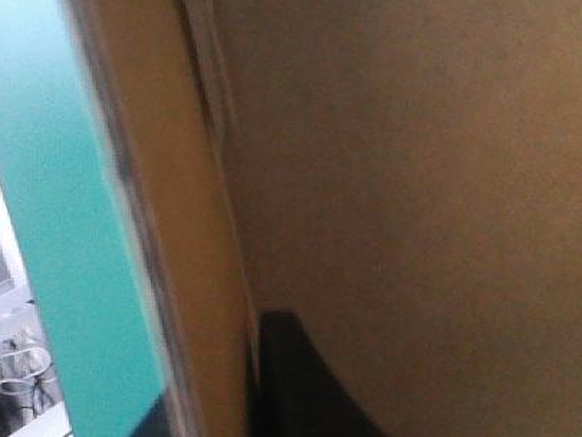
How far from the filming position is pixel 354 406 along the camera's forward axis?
9.0cm

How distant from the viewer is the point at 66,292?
29.8cm

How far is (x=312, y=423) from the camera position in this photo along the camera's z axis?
0.278 feet

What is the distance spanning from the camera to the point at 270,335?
10.7 centimetres

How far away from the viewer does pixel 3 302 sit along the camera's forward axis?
183.5 cm

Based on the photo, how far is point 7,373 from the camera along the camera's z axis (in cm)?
206.0

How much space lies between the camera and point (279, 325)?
11.2 cm
